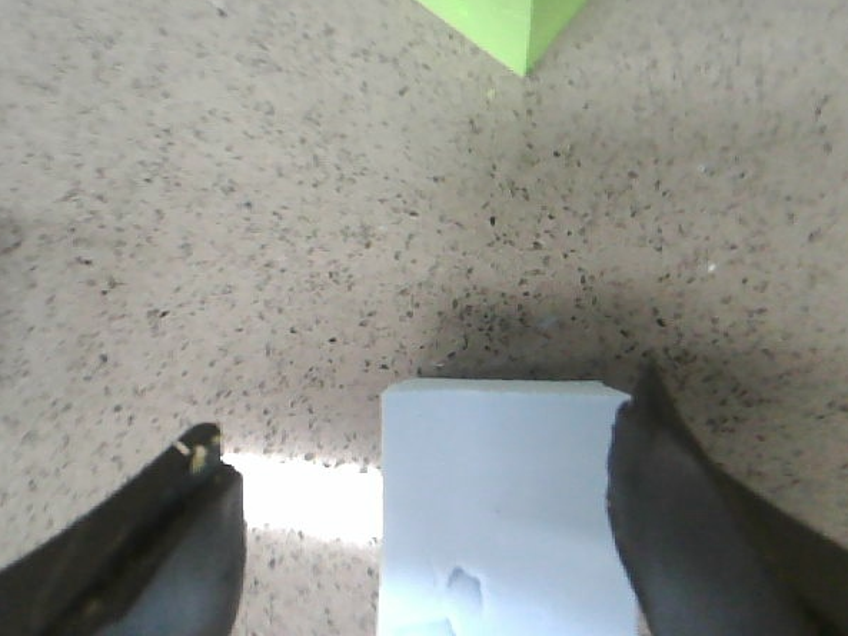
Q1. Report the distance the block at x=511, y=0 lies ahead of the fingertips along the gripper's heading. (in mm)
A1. about 106 millimeters

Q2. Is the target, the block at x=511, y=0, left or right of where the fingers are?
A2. right

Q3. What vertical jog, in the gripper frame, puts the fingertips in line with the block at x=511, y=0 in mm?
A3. 73 millimeters up

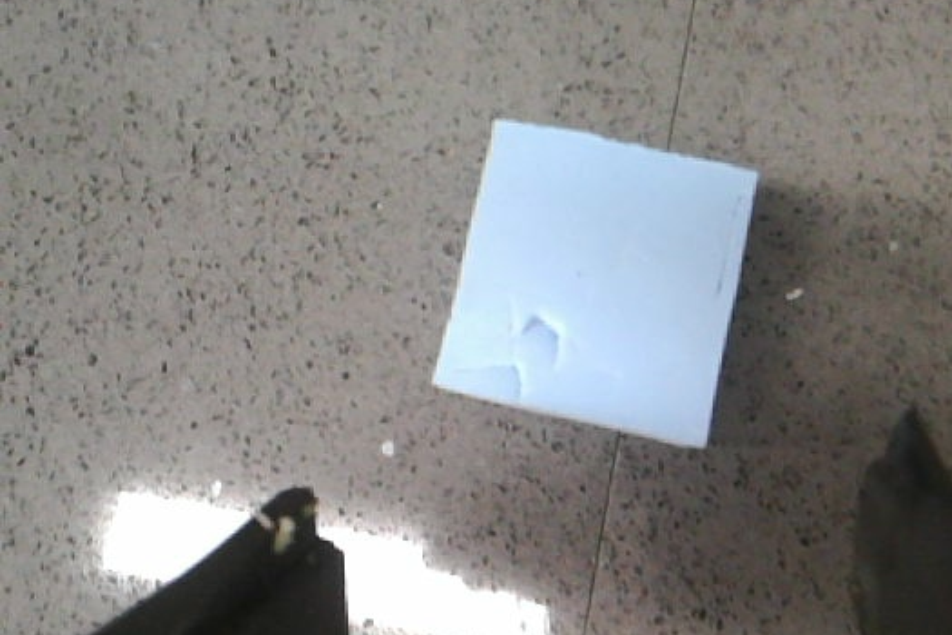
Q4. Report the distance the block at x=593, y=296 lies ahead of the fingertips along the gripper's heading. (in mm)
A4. about 84 millimeters

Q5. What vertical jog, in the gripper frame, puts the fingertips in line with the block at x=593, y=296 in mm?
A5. 4 millimeters up

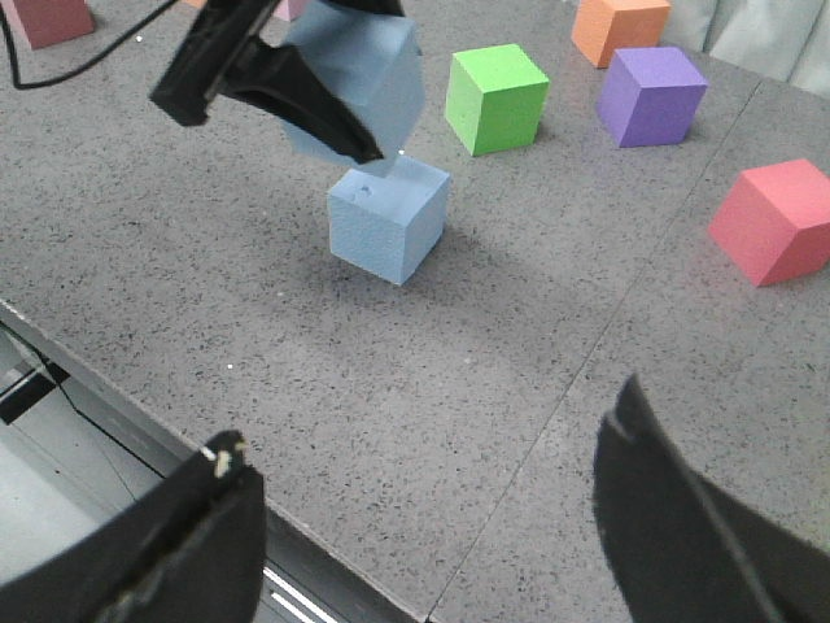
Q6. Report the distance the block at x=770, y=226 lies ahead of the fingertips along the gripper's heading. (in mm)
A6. about 338 millimeters

